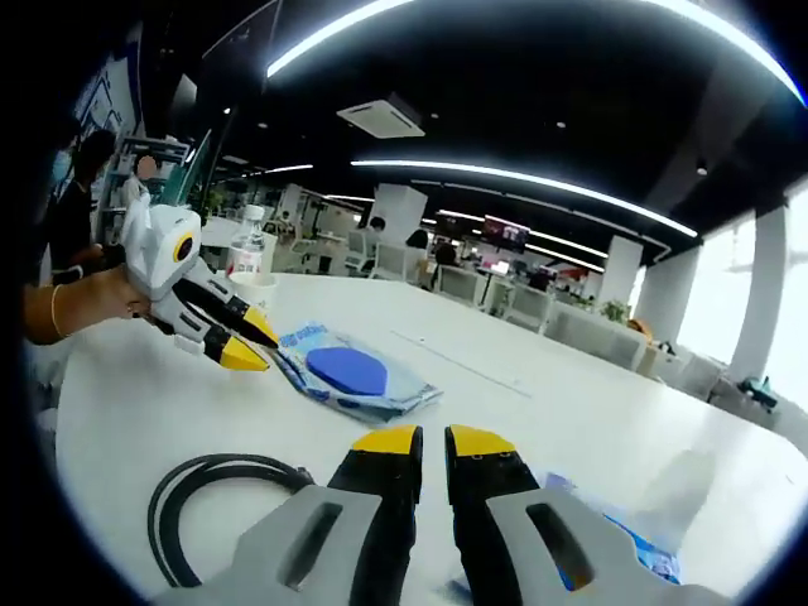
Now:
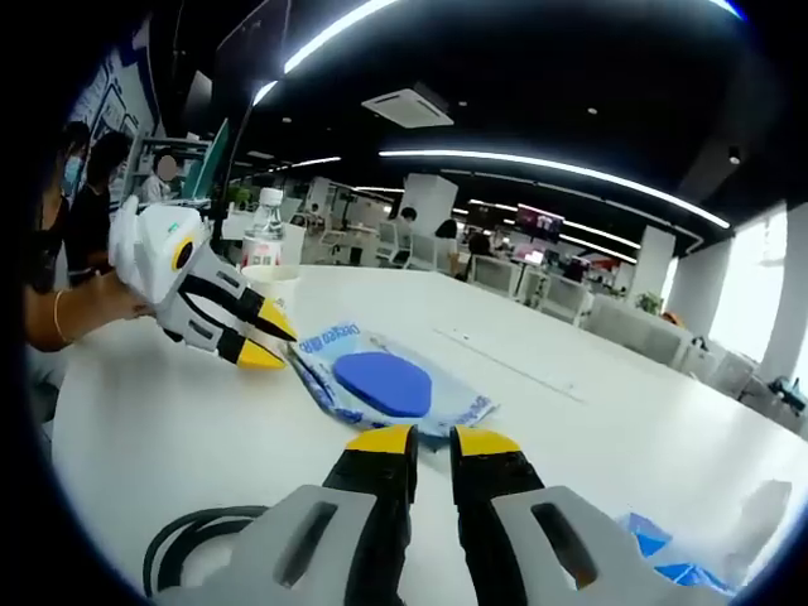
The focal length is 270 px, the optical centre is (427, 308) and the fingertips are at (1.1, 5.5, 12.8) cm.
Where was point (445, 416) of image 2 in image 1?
[396, 395]
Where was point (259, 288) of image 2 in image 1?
[244, 293]
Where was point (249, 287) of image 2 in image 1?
[236, 295]
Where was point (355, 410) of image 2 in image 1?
[323, 390]
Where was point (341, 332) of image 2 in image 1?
[312, 331]
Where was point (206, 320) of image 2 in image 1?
[195, 315]
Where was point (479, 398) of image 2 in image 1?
[427, 385]
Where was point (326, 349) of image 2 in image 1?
[300, 344]
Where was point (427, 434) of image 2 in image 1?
[380, 407]
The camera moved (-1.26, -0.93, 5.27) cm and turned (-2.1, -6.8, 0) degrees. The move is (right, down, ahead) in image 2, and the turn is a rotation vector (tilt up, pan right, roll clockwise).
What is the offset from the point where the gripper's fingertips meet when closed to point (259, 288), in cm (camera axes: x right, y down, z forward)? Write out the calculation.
Match in image 1: (244, 293)
Lens distortion: too large to triangulate
Estimated depth: about 25.2 cm
Right of the camera: about -18.3 cm
Down from the camera: about -2.1 cm
From the fingertips = (right, down, depth) - fingertips = (-18.3, -2.1, 25.2) - (1.1, 5.5, 12.8) = (-19.4, -7.6, 12.4) cm
Is that point where the fingertips would close? no
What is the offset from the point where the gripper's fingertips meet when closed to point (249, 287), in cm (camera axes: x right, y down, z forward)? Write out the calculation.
Match in image 1: (236, 295)
Lens distortion: too large to triangulate
Estimated depth: about 23.0 cm
Right of the camera: about -18.1 cm
Down from the camera: about -2.1 cm
From the fingertips = (right, down, depth) - fingertips = (-18.1, -2.1, 23.0) - (1.1, 5.5, 12.8) = (-19.2, -7.6, 10.2) cm
Is that point where the fingertips would close? no
